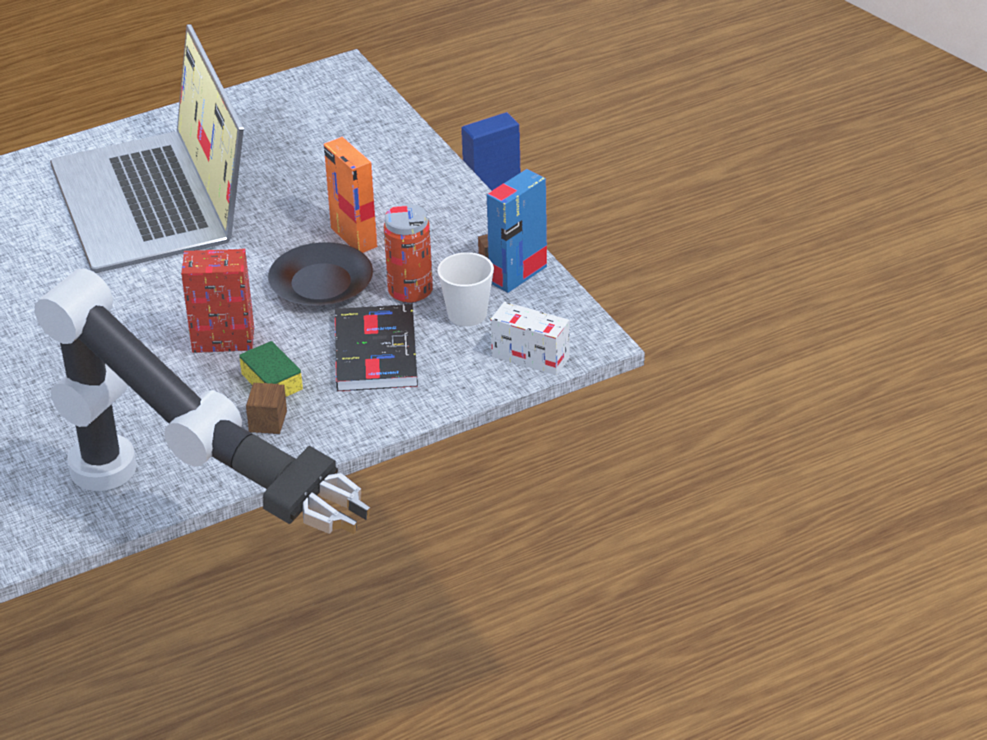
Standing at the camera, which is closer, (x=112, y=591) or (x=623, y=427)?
(x=112, y=591)

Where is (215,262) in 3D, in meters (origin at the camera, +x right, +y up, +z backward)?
(-0.428, 0.165, -3.597)

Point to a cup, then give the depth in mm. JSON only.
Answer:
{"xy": [465, 287], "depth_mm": 3645}

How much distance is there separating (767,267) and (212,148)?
1.808m

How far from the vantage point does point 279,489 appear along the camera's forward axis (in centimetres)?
318.7

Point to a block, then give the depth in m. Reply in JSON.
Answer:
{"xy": [266, 408], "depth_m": 3.489}

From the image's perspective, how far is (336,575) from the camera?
4618 mm

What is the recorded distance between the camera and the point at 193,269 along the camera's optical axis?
3.585 meters

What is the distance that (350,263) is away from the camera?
12.571 feet

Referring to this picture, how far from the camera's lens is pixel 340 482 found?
10.566 feet

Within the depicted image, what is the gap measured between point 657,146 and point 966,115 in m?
0.781

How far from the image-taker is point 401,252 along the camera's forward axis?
3.693m

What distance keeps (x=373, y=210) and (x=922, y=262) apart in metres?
1.928

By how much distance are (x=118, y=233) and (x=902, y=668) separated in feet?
5.480

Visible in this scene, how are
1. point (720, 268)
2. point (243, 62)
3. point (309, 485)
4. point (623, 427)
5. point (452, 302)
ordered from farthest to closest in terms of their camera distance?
point (243, 62), point (720, 268), point (623, 427), point (452, 302), point (309, 485)

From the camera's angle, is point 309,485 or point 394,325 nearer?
point 309,485

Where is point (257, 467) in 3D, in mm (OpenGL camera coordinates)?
(-323, -134, -3210)

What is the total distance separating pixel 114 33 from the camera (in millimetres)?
6229

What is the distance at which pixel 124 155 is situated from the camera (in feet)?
13.407
